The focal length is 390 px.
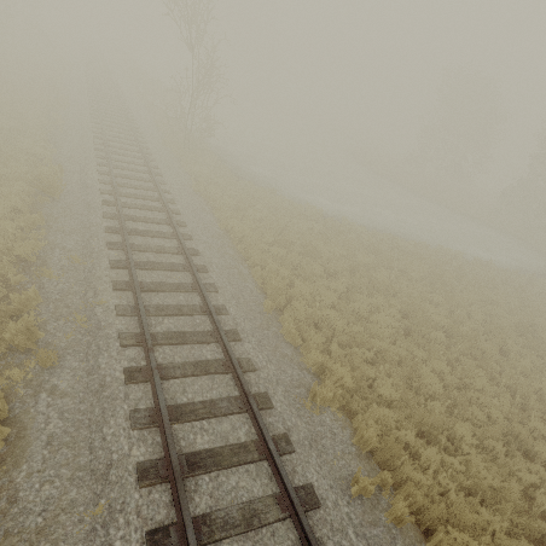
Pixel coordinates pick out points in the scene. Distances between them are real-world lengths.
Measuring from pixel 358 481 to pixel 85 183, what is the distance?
1331 cm

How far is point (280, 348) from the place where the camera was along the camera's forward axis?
9286mm

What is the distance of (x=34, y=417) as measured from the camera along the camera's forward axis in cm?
628

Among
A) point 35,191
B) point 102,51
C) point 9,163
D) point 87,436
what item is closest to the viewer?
point 87,436

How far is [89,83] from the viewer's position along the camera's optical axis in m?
30.9

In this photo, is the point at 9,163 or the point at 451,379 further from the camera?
the point at 9,163

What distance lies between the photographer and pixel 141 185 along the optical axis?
1558 centimetres

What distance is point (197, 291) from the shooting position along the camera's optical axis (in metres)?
10.1

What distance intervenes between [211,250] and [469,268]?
14547mm

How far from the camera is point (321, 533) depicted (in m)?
5.45

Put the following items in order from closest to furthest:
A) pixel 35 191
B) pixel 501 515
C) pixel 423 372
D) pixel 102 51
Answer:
pixel 501 515 < pixel 423 372 < pixel 35 191 < pixel 102 51

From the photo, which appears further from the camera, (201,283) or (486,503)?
(201,283)

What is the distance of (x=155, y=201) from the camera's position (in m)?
14.7

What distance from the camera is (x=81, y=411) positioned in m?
6.51

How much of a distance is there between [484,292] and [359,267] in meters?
6.68

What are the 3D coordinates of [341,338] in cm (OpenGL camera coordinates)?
(199, -190, -1085)

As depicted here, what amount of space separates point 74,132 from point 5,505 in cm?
1856

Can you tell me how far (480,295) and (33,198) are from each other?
17.3 meters

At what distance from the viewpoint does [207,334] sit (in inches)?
343

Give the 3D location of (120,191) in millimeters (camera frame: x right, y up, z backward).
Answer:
(-5321, 2853, -14416)

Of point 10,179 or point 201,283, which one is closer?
point 201,283
